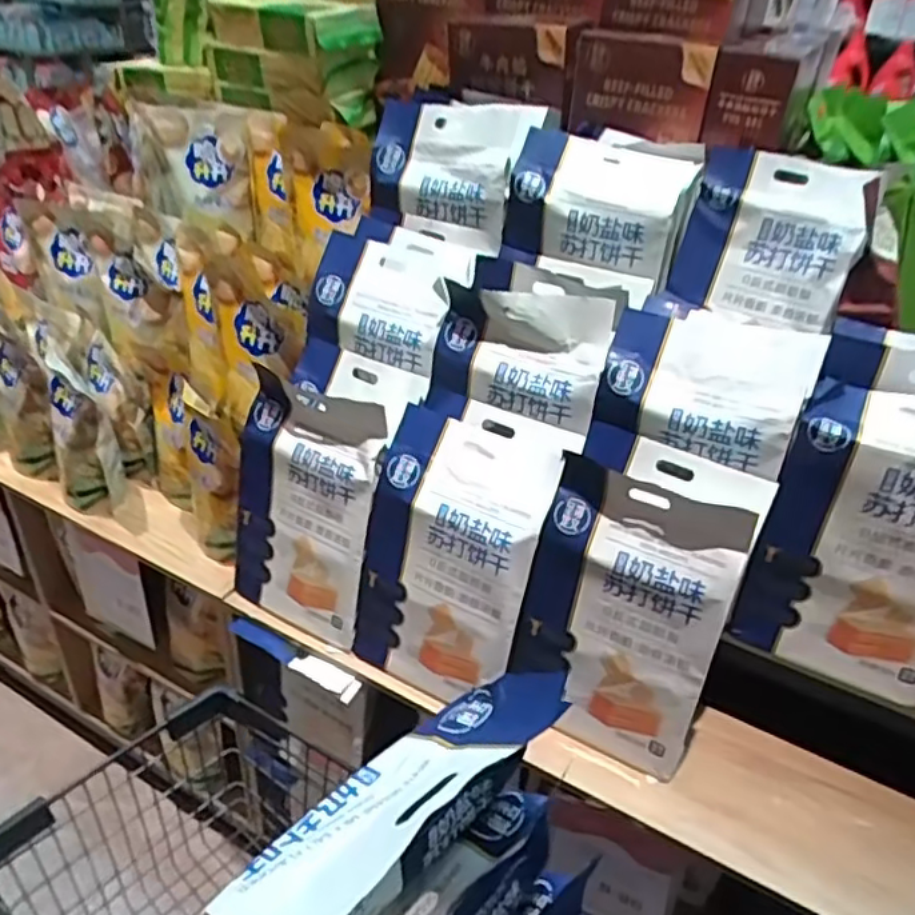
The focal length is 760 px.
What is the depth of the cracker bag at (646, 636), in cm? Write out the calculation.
Opposite edges: (660, 485), (578, 740)
Actual span: about 30.4 cm
Span in the image = sqrt((660 - 578)^2 + (740 - 485)^2) = 268 px
Distance from the camera = focal length * actual span / span in the image = 760 * 30.4 / 268 = 86.2 cm
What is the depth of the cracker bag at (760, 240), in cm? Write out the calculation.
Opposite edges: (691, 214), (860, 259)
Actual span: about 23.8 cm
Span in the image = sqrt((860 - 691)^2 + (259 - 214)^2) = 175 px
Distance from the camera = focal length * actual span / span in the image = 760 * 23.8 / 175 = 103.4 cm
